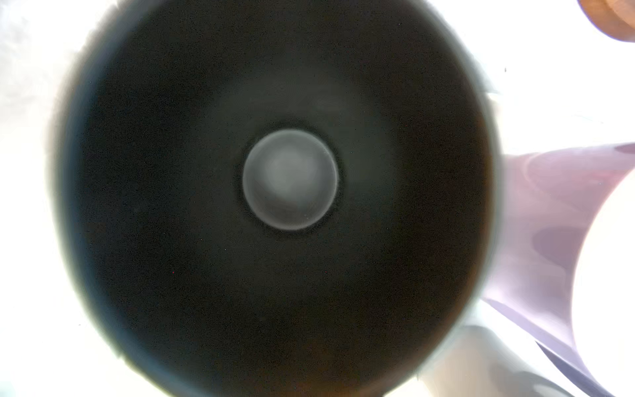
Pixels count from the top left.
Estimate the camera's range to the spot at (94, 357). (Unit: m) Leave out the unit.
0.149

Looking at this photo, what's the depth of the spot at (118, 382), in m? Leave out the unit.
0.151

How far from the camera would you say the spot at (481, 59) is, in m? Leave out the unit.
0.150

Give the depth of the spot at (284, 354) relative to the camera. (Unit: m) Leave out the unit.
0.069

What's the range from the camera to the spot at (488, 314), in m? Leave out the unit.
0.166

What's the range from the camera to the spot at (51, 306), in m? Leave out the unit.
0.143

